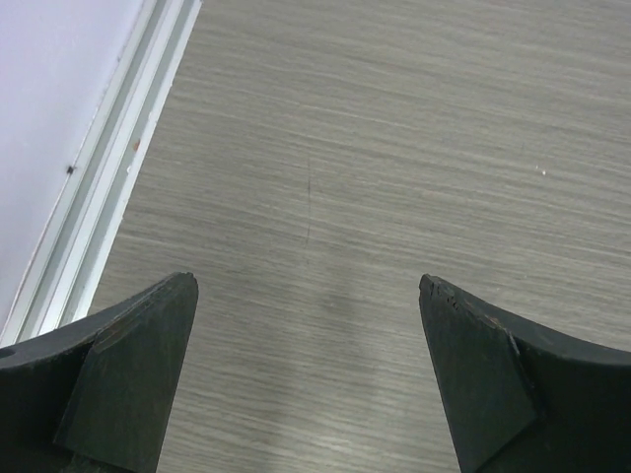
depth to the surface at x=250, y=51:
11.5 inches
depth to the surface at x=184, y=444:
8.4 inches
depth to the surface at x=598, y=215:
10.9 inches
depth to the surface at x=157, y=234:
9.7 inches
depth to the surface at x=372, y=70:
11.7 inches
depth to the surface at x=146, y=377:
4.2 inches
